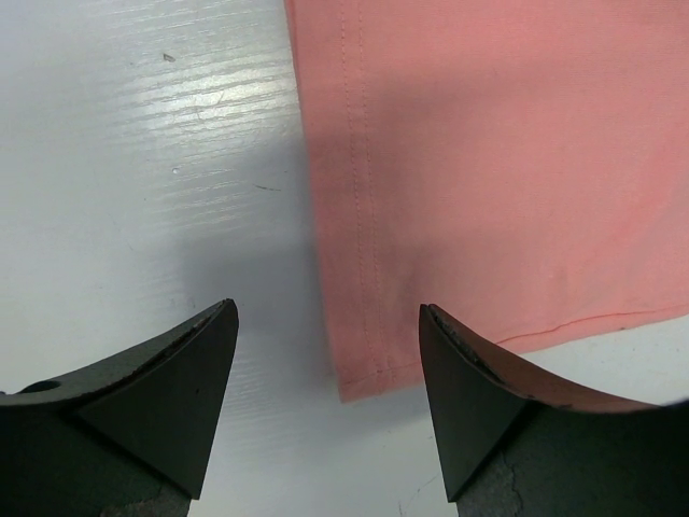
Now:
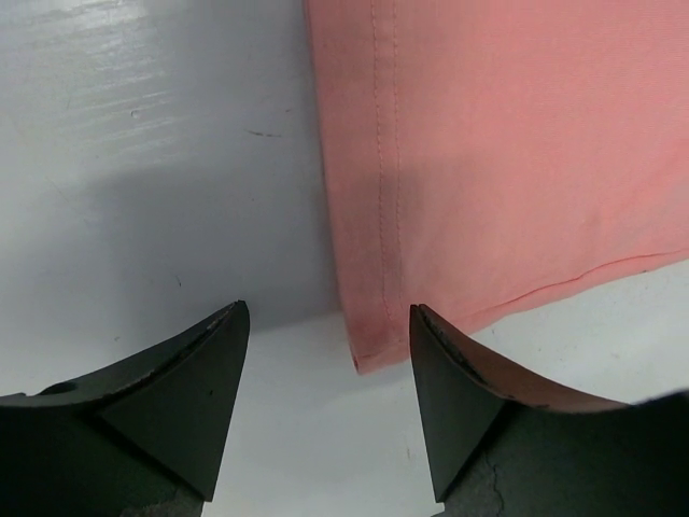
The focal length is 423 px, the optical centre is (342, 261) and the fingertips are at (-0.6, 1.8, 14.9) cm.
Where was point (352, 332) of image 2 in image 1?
[337, 360]
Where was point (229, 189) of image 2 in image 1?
[239, 229]
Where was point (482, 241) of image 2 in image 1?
[454, 288]
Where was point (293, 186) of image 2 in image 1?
[288, 230]
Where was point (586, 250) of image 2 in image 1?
[557, 304]
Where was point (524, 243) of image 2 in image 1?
[495, 293]
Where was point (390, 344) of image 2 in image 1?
[370, 373]
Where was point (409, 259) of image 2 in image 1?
[387, 298]
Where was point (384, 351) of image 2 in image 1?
[365, 380]
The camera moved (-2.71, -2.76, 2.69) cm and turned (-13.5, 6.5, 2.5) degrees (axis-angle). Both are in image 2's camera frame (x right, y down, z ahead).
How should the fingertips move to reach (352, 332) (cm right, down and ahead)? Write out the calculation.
In image 1: (337, 360)
Lens distortion: small
Corrected for the turn = (337, 360) rotated by (13.5, -6.5, -2.5) degrees = (291, 260)
Shift in y = 260 - 332 = -72 px
Pixels from centre = 260 - 261 = -1 px
Depth = (focal length * move down - pixels from centre * move ahead) / shift = (423 * (-2.76) - (-1) * 2.69) / (-72) = (-1167.48 - (-2.69)) / (-72) = -1164.79 / (-72) = 16.2 cm
Right of the camera = (x - centre x) * depth / focal length = (352 - 342) * 16.2 / 423 = 0.4 cm
Down from the camera = (y - centre y) * depth / focal length = (332 - 261) * 16.2 / 423 = 2.7 cm
Offset = (right, down, depth) - fingertips = (0.4, 2.7, 16.2) - (-0.6, 1.8, 14.9) = (1.0, 0.9, 1.3) cm
Is that point where the fingertips would close? maybe
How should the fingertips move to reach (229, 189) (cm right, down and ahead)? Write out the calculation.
In image 1: (239, 229)
Lens distortion: small
Corrected for the turn = (239, 229) rotated by (13.5, -6.5, -2.5) degrees = (176, 128)
Shift in y = 128 - 189 = -61 px
Pixels from centre = 128 - 261 = -133 px
Depth = (focal length * move down - pixels from centre * move ahead) / shift = (423 * (-2.76) - (-133) * 2.69) / (-61) = (-1167.48 - (-357.77)) / (-61) = -809.71 / (-61) = 13.3 cm
Right of the camera = (x - centre x) * depth / focal length = (229 - 342) * 13.3 / 423 = -3.6 cm
Down from the camera = (y - centre y) * depth / focal length = (189 - 261) * 13.3 / 423 = -2.3 cm
Offset = (right, down, depth) - fingertips = (-3.6, -2.3, 13.3) - (-0.6, 1.8, 14.9) = (-3.0, -4.1, -1.6) cm
Is that point where the fingertips would close? no
